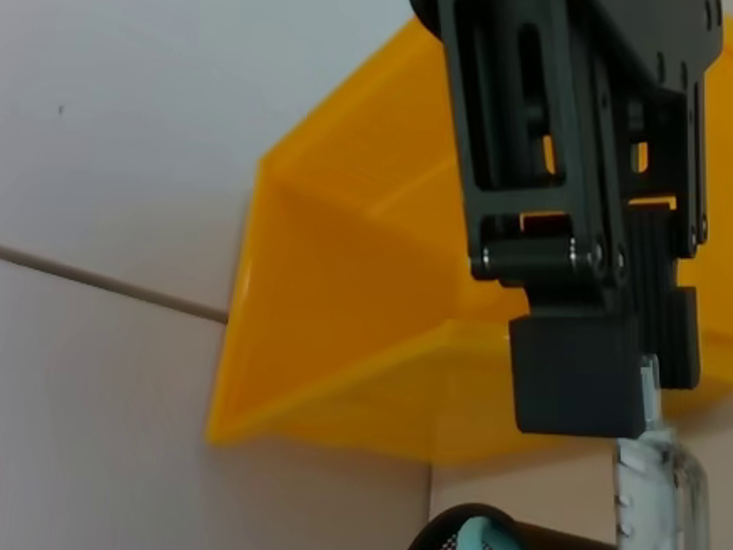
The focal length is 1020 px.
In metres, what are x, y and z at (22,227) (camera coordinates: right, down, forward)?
(-0.147, -0.021, 0.447)

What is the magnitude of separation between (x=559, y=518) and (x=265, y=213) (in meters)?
0.192

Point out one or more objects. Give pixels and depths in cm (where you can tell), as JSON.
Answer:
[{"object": "clear ruler", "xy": [660, 525]}, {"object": "yellow trash can", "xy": [366, 324], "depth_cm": 48.5}]

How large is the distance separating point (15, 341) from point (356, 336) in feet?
0.486

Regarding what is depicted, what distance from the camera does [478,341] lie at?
0.286m

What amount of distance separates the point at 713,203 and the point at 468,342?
0.093m

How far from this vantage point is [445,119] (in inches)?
16.61

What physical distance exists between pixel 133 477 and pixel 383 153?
0.174 m

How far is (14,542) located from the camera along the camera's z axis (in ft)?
1.317

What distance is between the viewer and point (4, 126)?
460 millimetres

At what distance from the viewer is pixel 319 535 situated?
467mm

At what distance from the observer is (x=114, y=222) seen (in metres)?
0.471

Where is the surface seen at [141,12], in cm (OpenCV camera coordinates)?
(-11.5, -13.5, 52.6)

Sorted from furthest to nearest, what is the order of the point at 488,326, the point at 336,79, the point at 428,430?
the point at 336,79 > the point at 428,430 > the point at 488,326

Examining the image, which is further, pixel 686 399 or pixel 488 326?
pixel 686 399

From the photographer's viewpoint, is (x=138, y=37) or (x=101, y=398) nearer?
(x=101, y=398)

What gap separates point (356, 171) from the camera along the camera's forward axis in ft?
1.543

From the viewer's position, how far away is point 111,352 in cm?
44.7
